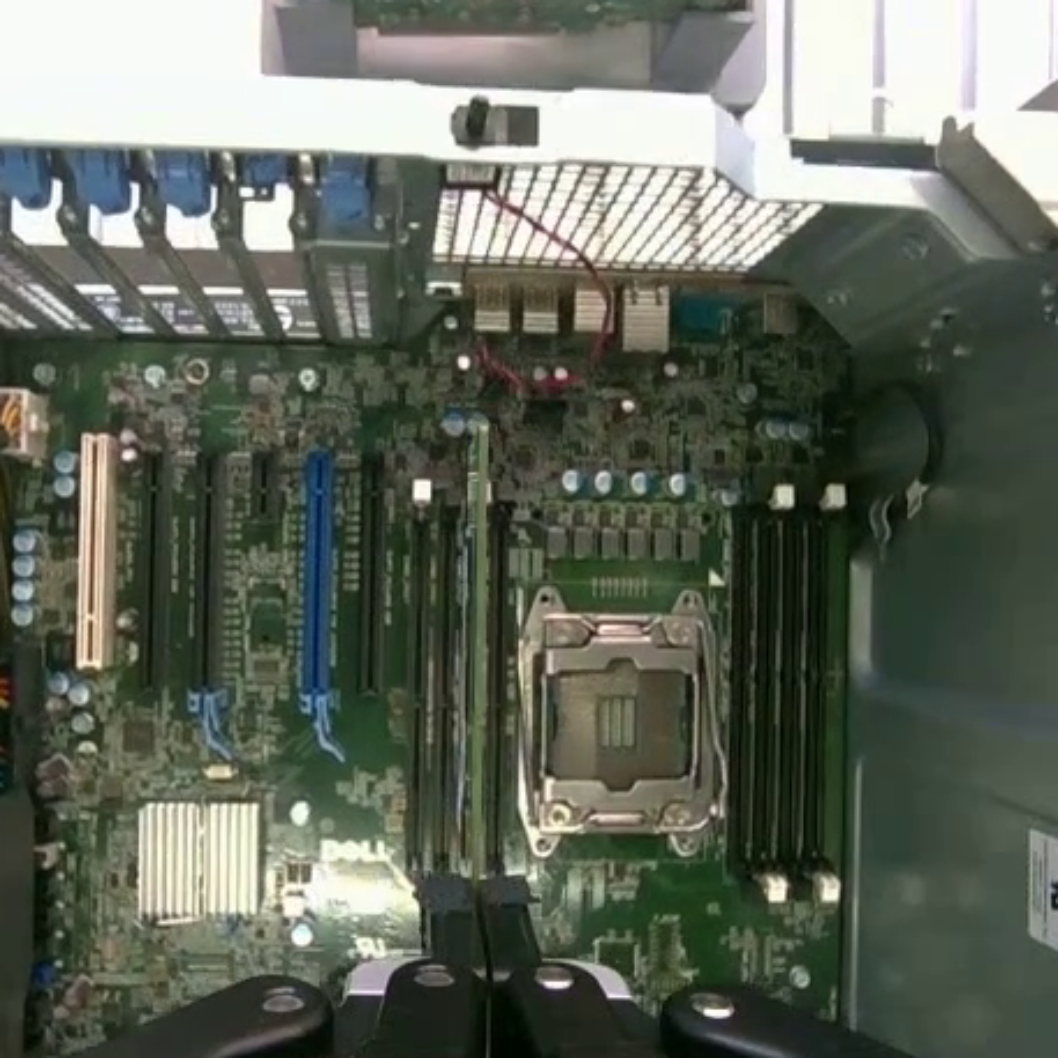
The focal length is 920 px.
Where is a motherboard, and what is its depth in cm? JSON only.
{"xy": [362, 542], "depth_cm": 34.8}
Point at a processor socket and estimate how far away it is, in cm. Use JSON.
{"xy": [619, 723], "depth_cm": 35.1}
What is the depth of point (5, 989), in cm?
29.8
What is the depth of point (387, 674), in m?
0.351
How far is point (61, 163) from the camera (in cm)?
23.0
